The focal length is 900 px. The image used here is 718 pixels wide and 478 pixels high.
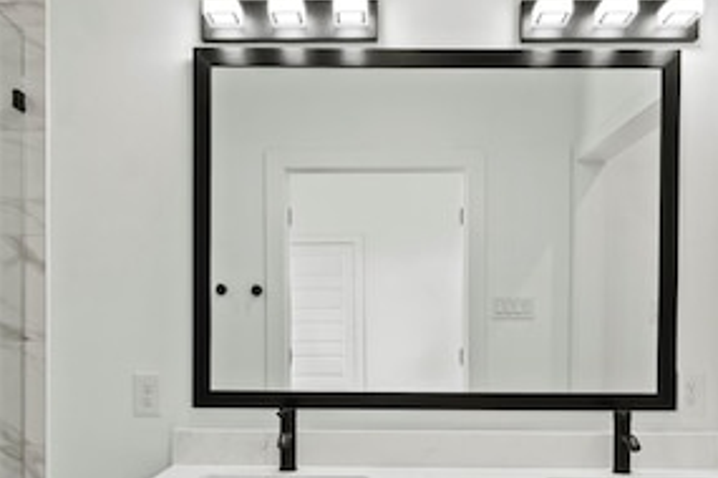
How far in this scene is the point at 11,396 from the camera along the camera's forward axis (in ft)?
7.80

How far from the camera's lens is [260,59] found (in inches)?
98.0

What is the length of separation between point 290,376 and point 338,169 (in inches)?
22.6

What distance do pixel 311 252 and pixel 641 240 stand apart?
899 millimetres

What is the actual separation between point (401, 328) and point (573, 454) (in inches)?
22.7

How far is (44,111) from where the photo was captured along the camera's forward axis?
2496mm

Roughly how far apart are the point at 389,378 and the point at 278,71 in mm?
887

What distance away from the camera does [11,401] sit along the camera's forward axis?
2.38 m

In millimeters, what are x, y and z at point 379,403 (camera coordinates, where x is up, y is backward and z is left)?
(-452, -2407, -56)

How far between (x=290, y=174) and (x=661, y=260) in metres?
1.03

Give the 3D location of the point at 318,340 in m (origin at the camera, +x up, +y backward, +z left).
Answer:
(-0.28, -2.42, 0.11)

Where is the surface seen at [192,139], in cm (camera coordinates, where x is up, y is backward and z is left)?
(26, -248, 45)

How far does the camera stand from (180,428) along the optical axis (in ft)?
7.90

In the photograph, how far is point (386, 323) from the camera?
2.42 metres

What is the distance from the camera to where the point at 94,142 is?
2490mm

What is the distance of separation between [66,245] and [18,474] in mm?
633

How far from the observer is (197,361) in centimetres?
242

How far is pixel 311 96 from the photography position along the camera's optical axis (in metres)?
2.49
